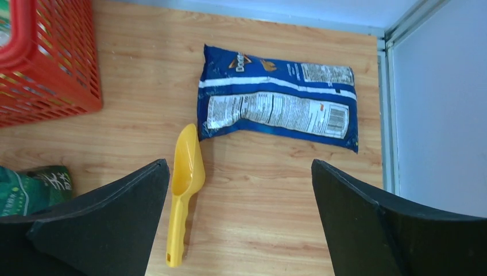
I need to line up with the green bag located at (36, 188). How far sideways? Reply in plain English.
Measured sideways from the fingers, the position of the green bag located at (36, 188) is 263 millimeters left.
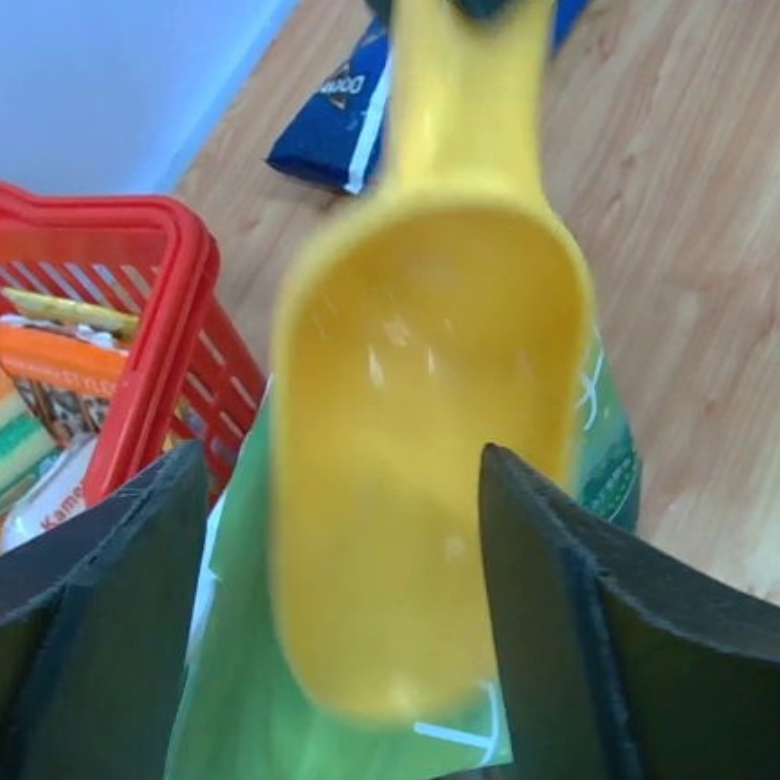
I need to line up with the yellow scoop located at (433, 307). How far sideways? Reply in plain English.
Measured sideways from the fingers, the position of the yellow scoop located at (433, 307) is 17 millimeters right.
